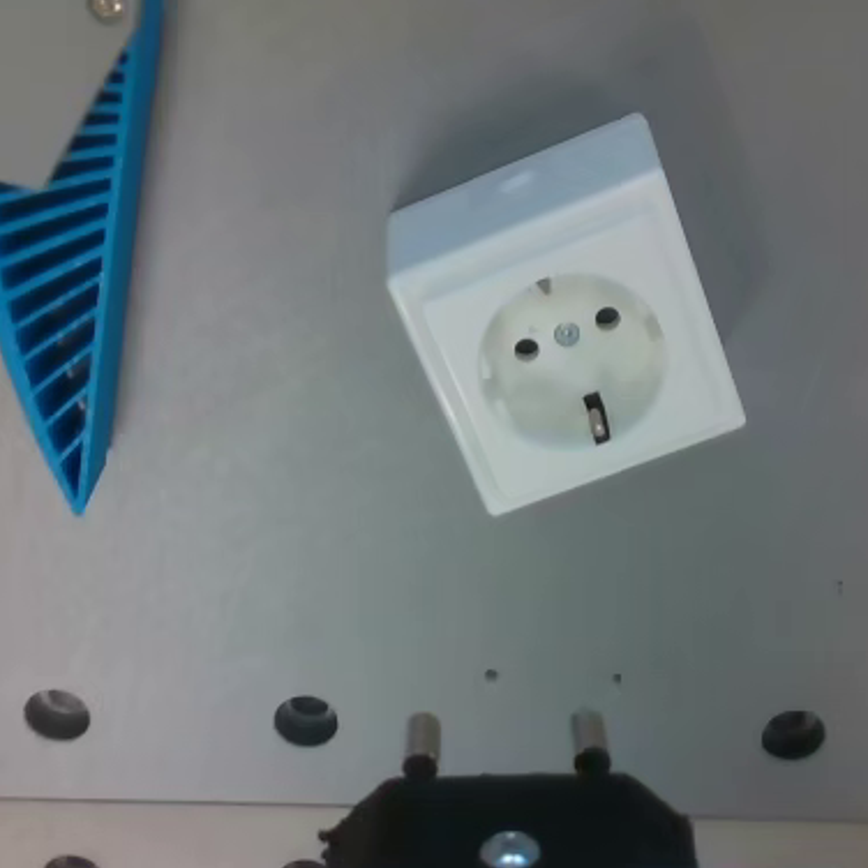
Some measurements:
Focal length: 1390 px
### How about the white socket at column 548, row 294, does it exceed 100 mm across?
No

